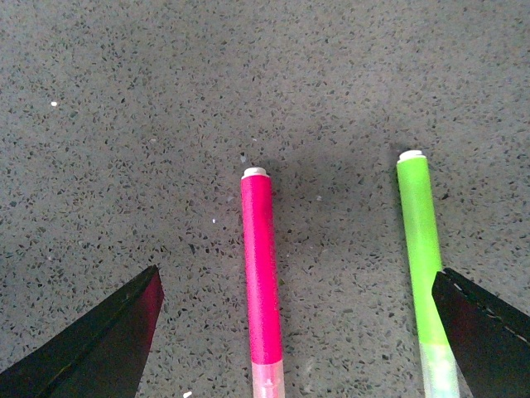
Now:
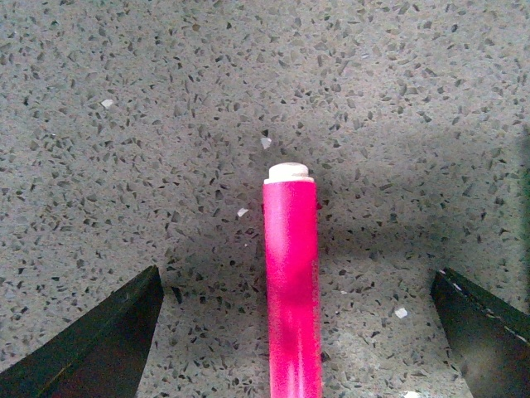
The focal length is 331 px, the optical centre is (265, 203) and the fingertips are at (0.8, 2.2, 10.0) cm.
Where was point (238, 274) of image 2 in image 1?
[228, 235]
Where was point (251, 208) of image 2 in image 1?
[235, 196]
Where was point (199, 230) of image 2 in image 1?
[205, 210]
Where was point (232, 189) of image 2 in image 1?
[224, 186]
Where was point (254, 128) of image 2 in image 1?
[236, 151]
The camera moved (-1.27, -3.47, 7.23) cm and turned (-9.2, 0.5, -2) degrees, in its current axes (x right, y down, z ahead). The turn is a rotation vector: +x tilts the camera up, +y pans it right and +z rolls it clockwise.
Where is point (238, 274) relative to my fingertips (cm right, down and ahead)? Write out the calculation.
Same point in image 1: (228, 235)
Lens distortion: small
With the camera's turn undone = (228, 235) rotated by (9.2, -0.5, 2) degrees = (225, 180)
Parallax in y = 180 - 274 = -94 px
Pixels from centre = 180 - 203 = -23 px
Depth = (focal length * move down - pixels from centre * move ahead) / parallax = (331 * (-3.47) - (-23) * 7.23) / (-94) = (-1148.57 - (-166.29)) / (-94) = -982.28 / (-94) = 10.4 cm
Right of the camera = (x - centre x) * depth / focal length = (238 - 265) * 10.4 / 331 = -0.8 cm
Down from the camera = (y - centre y) * depth / focal length = (274 - 203) * 10.4 / 331 = 2.2 cm
From the fingertips = (right, down, depth) - fingertips = (-0.8, 2.2, 10.4) - (0.8, 2.2, 10.0) = (-1.6, 0.0, 0.4) cm
Would the fingertips close on that exact spot? yes
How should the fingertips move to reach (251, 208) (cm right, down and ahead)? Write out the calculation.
Same point in image 1: (235, 196)
Lens distortion: small
With the camera's turn undone = (235, 196) rotated by (9.2, -0.5, 2) degrees = (233, 141)
Parallax in y = 141 - 208 = -67 px
Pixels from centre = 141 - 203 = -62 px
Depth = (focal length * move down - pixels from centre * move ahead) / parallax = (331 * (-3.47) - (-62) * 7.23) / (-67) = (-1148.57 - (-448.26)) / (-67) = -700.31 / (-67) = 10.5 cm
Right of the camera = (x - centre x) * depth / focal length = (251 - 265) * 10.5 / 331 = -0.4 cm
Down from the camera = (y - centre y) * depth / focal length = (208 - 203) * 10.5 / 331 = 0.2 cm
From the fingertips = (right, down, depth) - fingertips = (-0.4, 0.2, 10.5) - (0.8, 2.2, 10.0) = (-1.2, -2.0, 0.5) cm
Would the fingertips close on that exact spot? maybe
